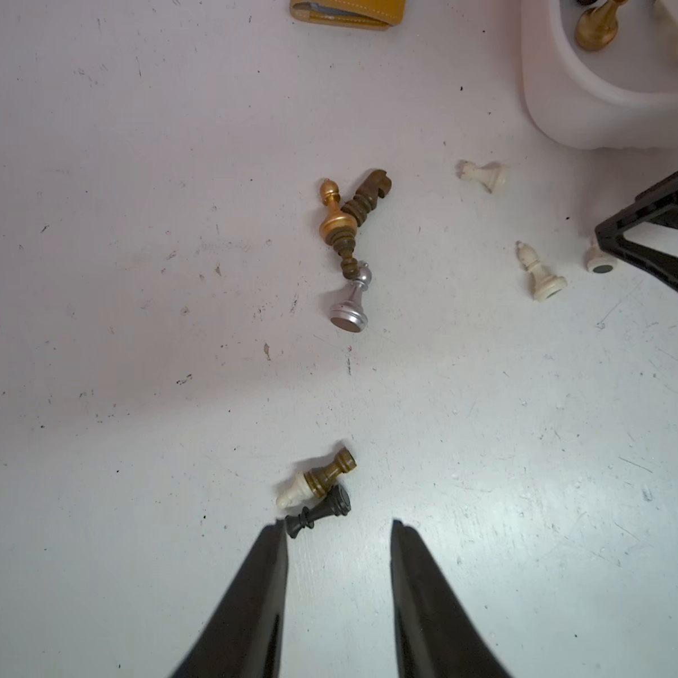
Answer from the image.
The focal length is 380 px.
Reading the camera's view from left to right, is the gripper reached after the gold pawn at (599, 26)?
no

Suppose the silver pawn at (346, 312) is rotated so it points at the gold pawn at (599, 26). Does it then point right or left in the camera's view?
right

